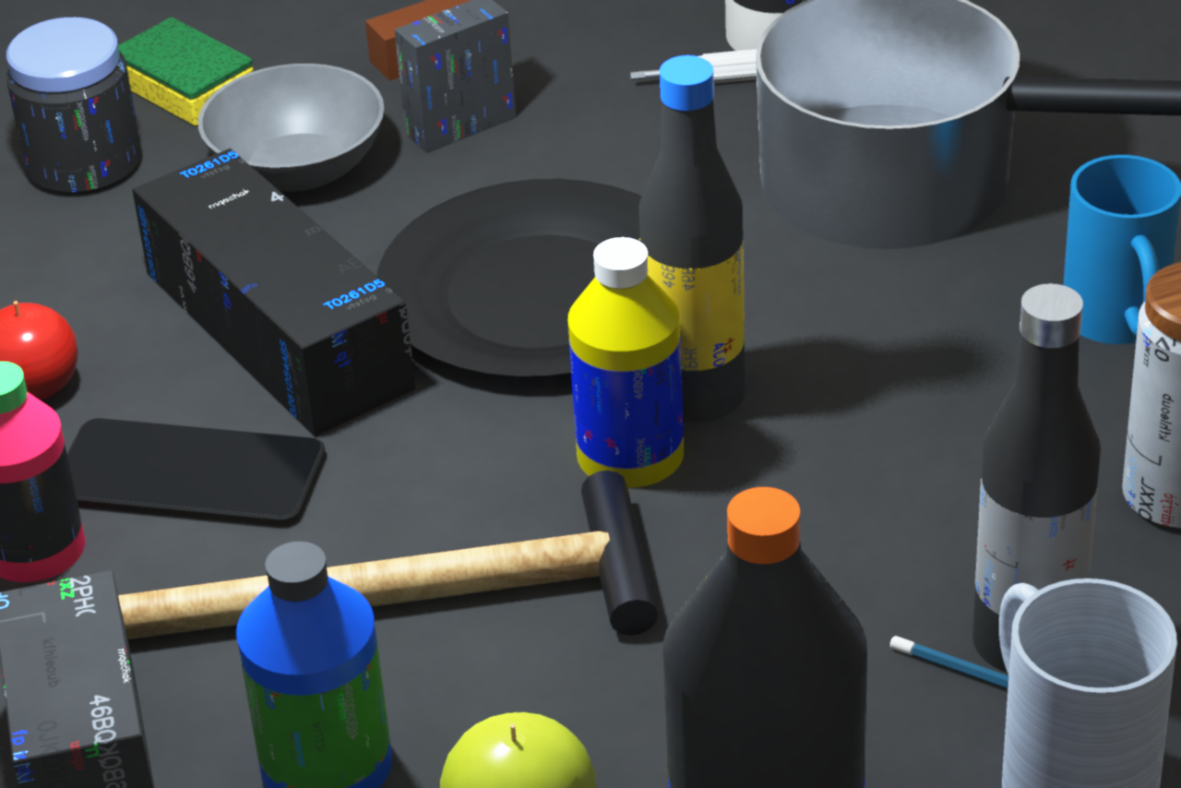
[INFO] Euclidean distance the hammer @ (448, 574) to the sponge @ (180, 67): 1.8 feet
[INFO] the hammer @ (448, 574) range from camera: 5.2 feet
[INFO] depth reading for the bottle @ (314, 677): 4.6 feet
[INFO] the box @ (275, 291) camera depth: 5.6 feet
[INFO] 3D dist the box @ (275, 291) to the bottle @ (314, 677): 1.2 feet
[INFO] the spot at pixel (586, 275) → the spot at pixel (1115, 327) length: 1.1 feet
